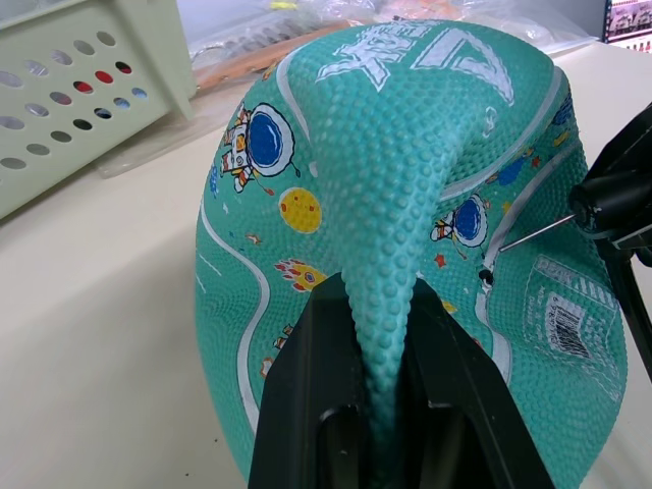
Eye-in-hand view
Question: Could you estimate how far the ball at pixel (382, 307) is from the camera?
(1) 14.4 centimeters (2) 9.5 centimeters (3) 21.9 centimeters (4) 6.2 centimeters
Answer: (4) 6.2 centimeters

Question: Check whether the spot at pixel (73, 270) lies at a greater depth than the spot at pixel (285, 248).
(1) No (2) Yes
Answer: (2) Yes

Question: The spot at pixel (15, 86) vs the spot at pixel (435, 350): is the first one farther from the camera?
(1) No (2) Yes
Answer: (2) Yes

Question: What's the depth to the spot at pixel (383, 408)?
(1) 3.3 centimeters (2) 6.1 centimeters
Answer: (2) 6.1 centimeters

Question: Checking: how far is the spot at pixel (288, 88) from my camera right now?
(1) 9.6 centimeters (2) 2.1 centimeters (3) 20.7 centimeters (4) 4.5 centimeters
Answer: (1) 9.6 centimeters

